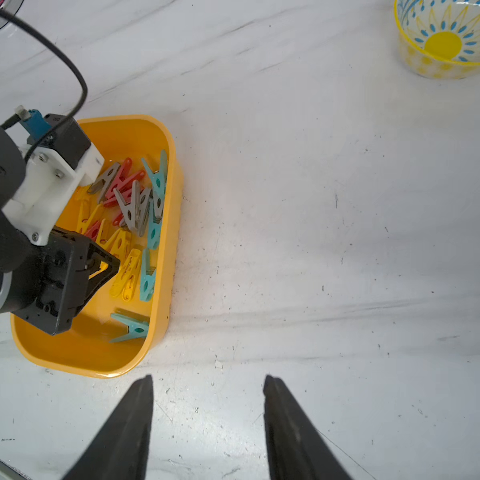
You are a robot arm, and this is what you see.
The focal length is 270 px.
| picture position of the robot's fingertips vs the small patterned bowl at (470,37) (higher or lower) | Lower. |
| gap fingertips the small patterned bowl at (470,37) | 40.8 centimetres. |
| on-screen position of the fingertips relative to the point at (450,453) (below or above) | Above. |
